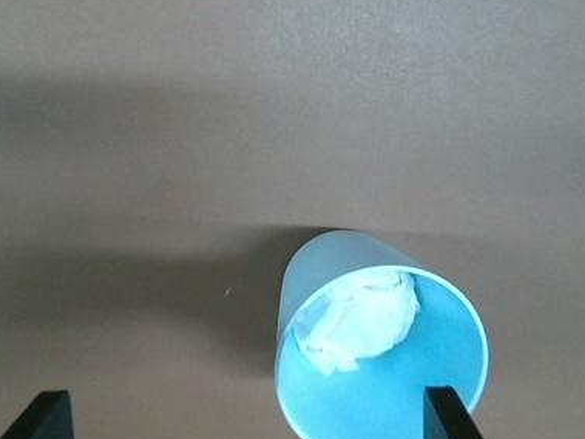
> Shift needed to aim at the paler blue cup at pixel column 358, row 416, excluding any forward motion (m)? Round it. Tell me briefly.
0.04 m right and 0.04 m down in the gripper's frame.
> What's the camera depth reading for the paler blue cup at pixel column 358, row 416 (m)? Round it. Tell me briefly.
Close to 0.24 m.
